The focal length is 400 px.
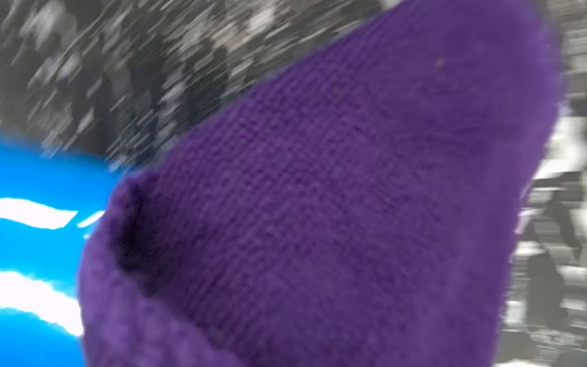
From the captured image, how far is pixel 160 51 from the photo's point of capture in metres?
0.235

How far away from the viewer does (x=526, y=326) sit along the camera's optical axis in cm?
26.7

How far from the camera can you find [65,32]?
0.769ft

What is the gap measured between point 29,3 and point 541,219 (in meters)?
0.334

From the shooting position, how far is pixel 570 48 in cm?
22.3

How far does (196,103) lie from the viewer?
242mm

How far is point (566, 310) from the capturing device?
0.263m

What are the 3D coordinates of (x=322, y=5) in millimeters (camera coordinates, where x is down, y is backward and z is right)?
(-95, -223, 16)

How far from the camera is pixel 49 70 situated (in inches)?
9.50

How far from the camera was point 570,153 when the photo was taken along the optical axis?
23.8 cm

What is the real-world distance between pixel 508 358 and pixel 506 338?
0.53 inches

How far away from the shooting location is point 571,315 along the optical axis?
26.4 centimetres

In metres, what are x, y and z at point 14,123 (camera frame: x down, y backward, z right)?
(-0.037, -0.251, -0.182)

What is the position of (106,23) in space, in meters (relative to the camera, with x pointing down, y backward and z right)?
(-0.091, -0.232, -0.114)
